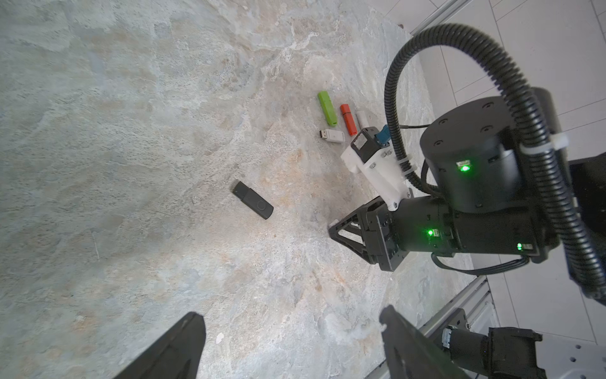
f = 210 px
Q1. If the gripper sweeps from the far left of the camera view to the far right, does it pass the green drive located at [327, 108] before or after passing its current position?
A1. after

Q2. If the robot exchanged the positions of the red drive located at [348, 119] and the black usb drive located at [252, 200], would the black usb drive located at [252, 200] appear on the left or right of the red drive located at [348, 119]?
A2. right

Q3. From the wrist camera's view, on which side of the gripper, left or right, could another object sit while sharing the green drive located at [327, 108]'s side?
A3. right

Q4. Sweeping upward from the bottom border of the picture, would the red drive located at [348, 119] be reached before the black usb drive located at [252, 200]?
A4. no

